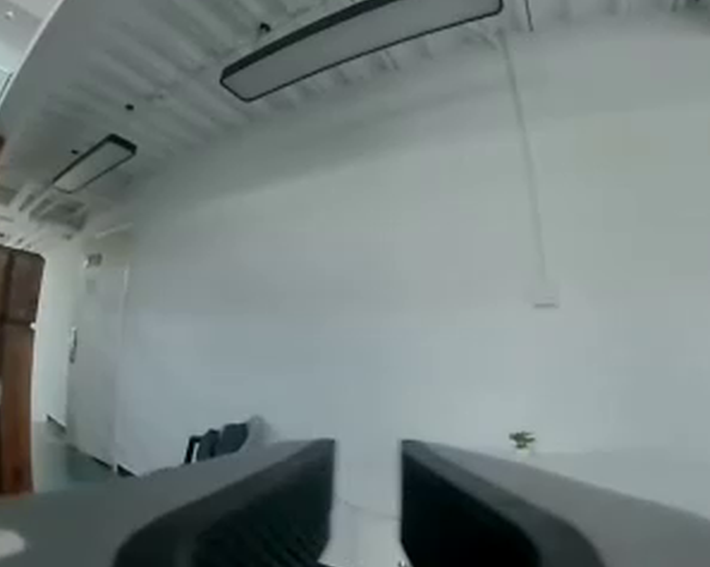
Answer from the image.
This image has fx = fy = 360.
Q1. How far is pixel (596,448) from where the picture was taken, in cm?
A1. 101.5

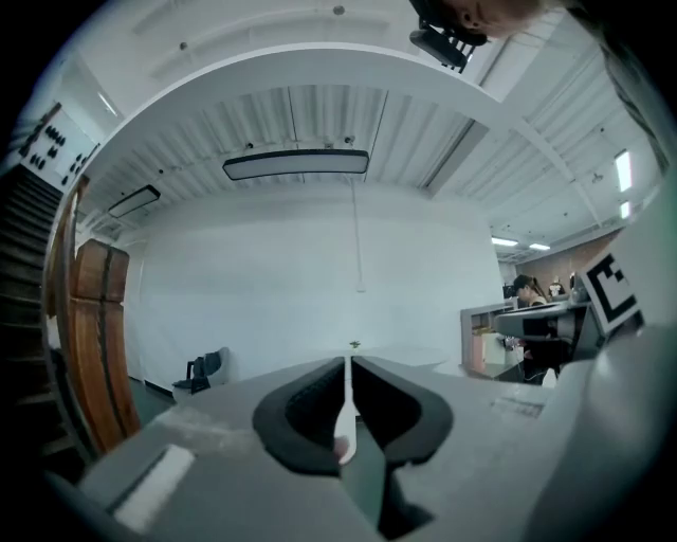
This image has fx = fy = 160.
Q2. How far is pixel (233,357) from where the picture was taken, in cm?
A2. 122.2

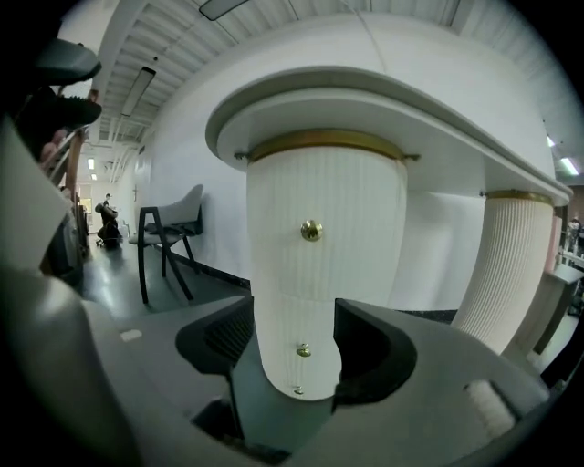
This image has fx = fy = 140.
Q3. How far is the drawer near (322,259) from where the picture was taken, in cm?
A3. 17.5

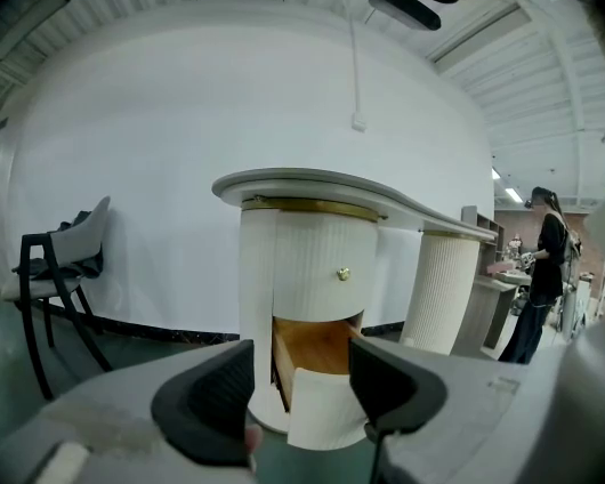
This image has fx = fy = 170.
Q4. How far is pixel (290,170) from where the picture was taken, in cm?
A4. 23.4

